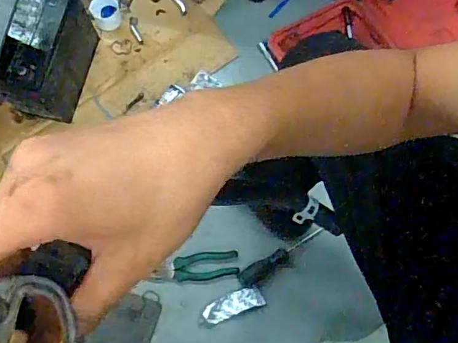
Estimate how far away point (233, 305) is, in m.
0.93
